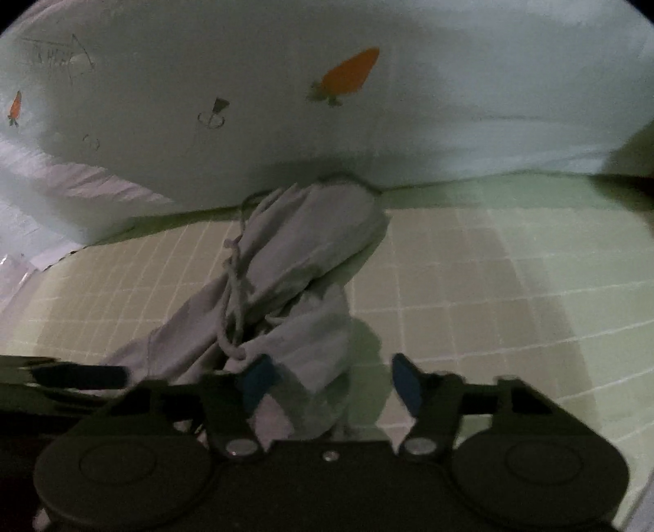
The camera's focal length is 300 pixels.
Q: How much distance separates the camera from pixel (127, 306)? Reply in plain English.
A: 310 mm or so.
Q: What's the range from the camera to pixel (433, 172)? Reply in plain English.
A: The camera is 328 mm from pixel (433, 172).
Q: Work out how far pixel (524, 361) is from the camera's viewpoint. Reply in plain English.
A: Close to 196 mm.
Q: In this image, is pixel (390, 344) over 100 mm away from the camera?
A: yes
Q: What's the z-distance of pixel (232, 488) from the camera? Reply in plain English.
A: 42 mm from the camera.
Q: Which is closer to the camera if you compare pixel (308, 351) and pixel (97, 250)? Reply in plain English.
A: Pixel (308, 351) is closer to the camera.
